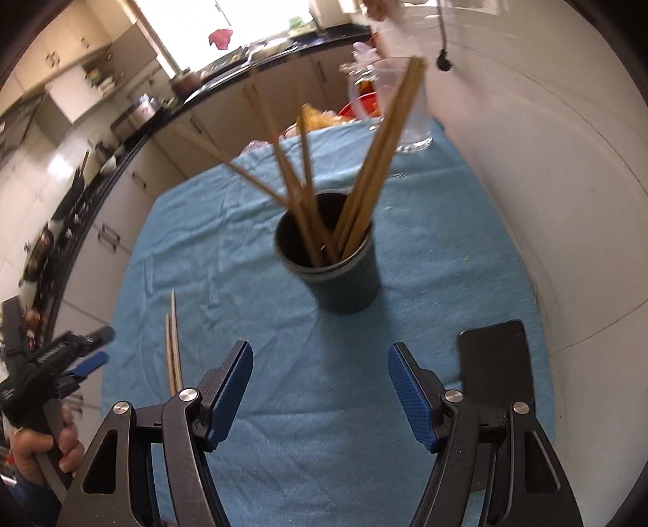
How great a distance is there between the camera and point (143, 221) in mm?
1116

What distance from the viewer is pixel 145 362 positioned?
0.314 metres

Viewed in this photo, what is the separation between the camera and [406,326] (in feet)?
0.772

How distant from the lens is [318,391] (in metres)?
0.231

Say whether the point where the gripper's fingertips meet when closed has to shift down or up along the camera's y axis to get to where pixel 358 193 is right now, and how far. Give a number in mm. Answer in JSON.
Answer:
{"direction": "up", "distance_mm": 104}

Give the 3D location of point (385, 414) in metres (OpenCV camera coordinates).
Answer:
(0.061, 0.124, 0.202)

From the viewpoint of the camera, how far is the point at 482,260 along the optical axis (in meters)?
0.237

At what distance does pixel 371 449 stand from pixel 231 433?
6.07 inches

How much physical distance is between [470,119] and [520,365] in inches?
20.29

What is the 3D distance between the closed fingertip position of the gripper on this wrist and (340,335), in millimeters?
126

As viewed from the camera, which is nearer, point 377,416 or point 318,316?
point 377,416

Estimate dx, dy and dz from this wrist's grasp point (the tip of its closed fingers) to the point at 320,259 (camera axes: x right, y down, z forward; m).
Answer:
(0.000, -0.056, 0.102)

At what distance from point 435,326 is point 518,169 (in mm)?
341

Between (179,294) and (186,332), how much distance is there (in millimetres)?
73

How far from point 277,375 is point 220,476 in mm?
150

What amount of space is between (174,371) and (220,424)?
288 millimetres

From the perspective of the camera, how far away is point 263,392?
0.805ft

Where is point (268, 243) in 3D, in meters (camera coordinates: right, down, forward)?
(-0.071, -0.051, 0.339)

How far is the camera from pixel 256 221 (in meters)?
0.368

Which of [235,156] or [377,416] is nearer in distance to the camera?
[377,416]

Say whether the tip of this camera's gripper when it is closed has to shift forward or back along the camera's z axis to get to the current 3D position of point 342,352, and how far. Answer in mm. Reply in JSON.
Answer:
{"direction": "forward", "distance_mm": 114}

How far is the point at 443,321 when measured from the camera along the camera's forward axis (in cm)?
22.5

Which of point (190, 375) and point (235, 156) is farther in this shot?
point (235, 156)

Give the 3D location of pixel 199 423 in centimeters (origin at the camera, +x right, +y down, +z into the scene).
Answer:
(-3.9, 4.7, 6.5)

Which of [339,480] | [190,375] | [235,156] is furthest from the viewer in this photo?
[235,156]

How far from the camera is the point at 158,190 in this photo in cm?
123.1

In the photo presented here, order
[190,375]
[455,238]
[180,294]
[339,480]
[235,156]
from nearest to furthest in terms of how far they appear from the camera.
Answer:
[339,480], [455,238], [190,375], [180,294], [235,156]
